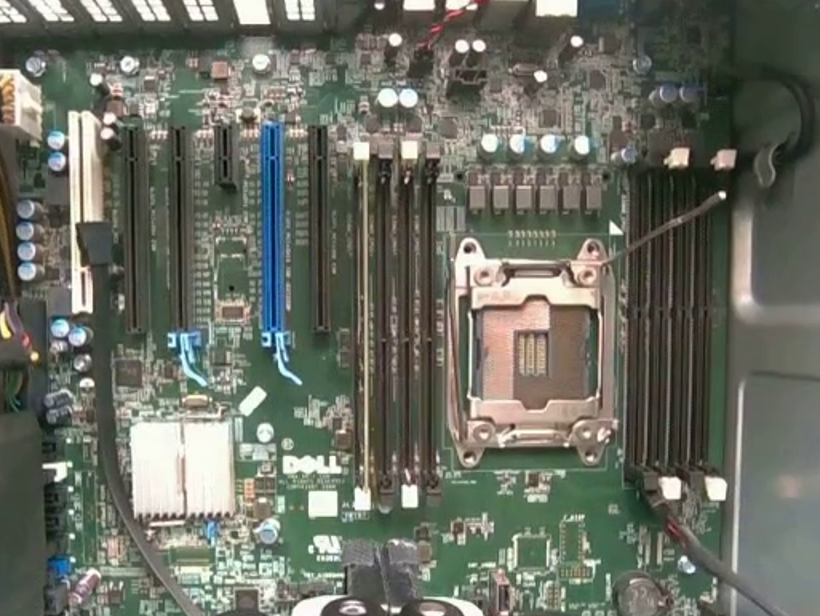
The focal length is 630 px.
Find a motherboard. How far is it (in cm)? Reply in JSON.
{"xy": [390, 335], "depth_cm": 28.4}
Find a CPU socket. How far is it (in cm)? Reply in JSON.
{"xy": [531, 332], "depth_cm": 28.3}
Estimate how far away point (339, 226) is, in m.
0.283
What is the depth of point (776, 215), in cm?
26.5
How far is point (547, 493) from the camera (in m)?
0.290
